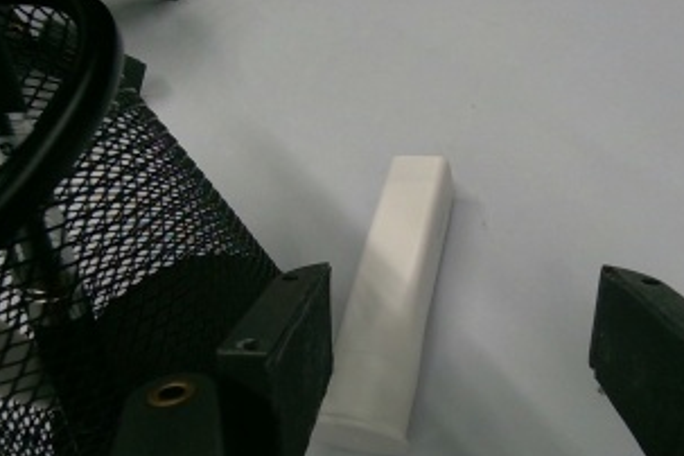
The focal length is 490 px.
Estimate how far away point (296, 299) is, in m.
0.082
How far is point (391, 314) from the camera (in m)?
0.127
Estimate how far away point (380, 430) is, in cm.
11.3
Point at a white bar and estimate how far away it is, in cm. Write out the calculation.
Position in the image: (396, 308)
Opposite edges: (350, 294), (430, 309)
Size in pixels = sqrt((430 - 350)^2 + (309 - 294)^2) = 81 px
True size: about 2.3 cm
Distance = focal length * true size / size in pixels = 490 * 2.3 / 81 = 13.9 cm
